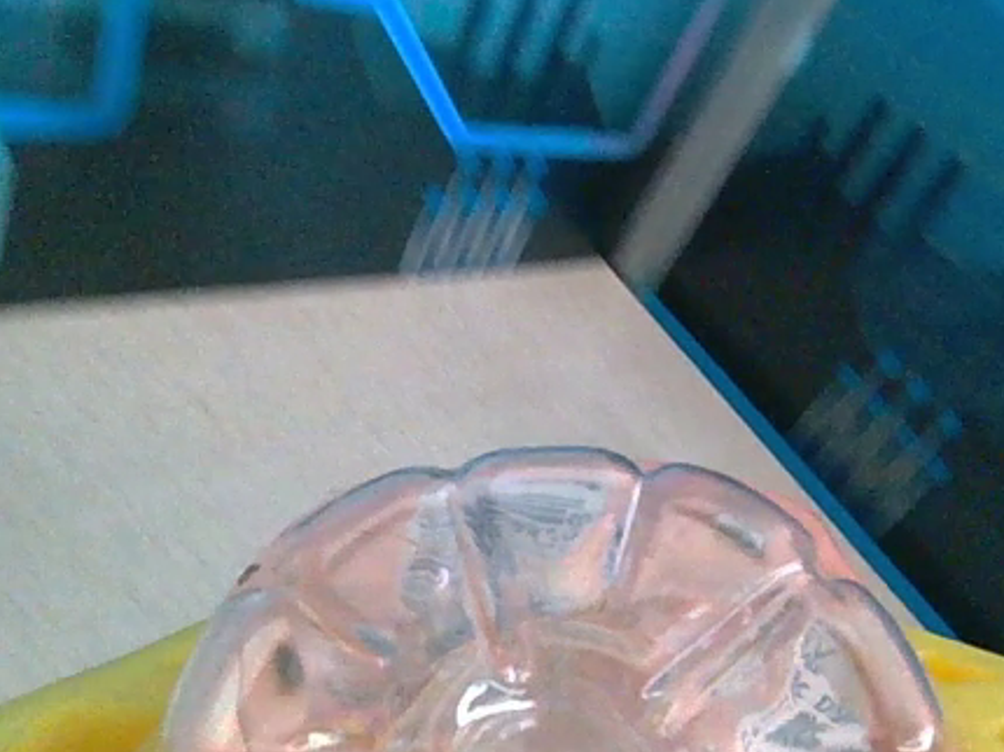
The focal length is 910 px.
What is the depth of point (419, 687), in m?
0.07
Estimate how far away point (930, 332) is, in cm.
77.1
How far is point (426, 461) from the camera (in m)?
0.66
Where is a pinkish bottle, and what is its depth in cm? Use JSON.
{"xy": [531, 673], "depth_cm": 6.9}
